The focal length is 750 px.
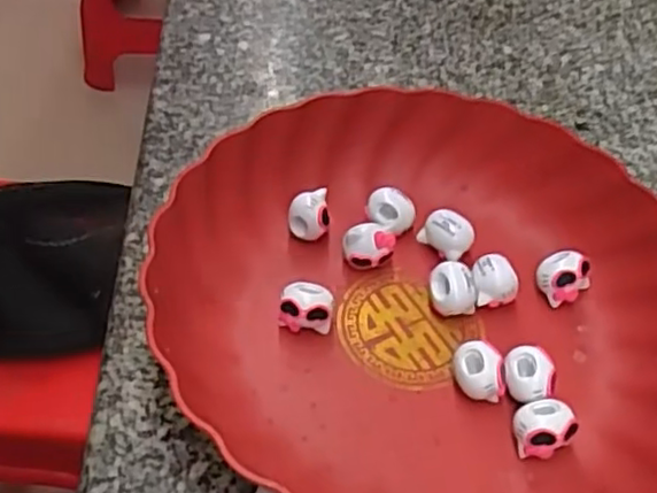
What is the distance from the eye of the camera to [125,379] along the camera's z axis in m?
0.341

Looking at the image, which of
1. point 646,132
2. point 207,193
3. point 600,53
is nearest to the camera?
point 207,193

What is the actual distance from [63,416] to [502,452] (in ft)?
1.321

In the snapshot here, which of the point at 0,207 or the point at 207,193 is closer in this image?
the point at 207,193

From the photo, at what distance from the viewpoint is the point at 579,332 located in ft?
1.226

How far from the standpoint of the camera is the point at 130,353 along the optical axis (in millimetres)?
350

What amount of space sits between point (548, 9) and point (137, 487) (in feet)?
1.492

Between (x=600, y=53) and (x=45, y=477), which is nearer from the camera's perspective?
(x=600, y=53)

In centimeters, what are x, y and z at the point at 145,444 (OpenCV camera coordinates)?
(-7.9, 8.6, 32.1)

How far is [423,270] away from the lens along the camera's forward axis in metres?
0.395

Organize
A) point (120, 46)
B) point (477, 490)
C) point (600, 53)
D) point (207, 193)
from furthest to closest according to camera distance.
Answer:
point (120, 46) > point (600, 53) > point (207, 193) > point (477, 490)

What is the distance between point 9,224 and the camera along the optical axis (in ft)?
2.074

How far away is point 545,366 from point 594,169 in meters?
0.115

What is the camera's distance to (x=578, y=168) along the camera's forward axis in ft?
1.305

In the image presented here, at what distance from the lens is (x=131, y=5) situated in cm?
207.5

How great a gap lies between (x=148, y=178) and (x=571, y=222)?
0.232 m

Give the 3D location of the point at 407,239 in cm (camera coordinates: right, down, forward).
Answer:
(4.1, -0.4, 40.2)

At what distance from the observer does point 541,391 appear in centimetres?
33.2

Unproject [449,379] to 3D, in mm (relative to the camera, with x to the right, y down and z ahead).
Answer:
(56, 61, 349)

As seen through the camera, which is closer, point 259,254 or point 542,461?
point 542,461

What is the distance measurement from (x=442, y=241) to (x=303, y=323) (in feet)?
0.288

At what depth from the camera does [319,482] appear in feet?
1.011

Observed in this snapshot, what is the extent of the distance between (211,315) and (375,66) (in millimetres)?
240
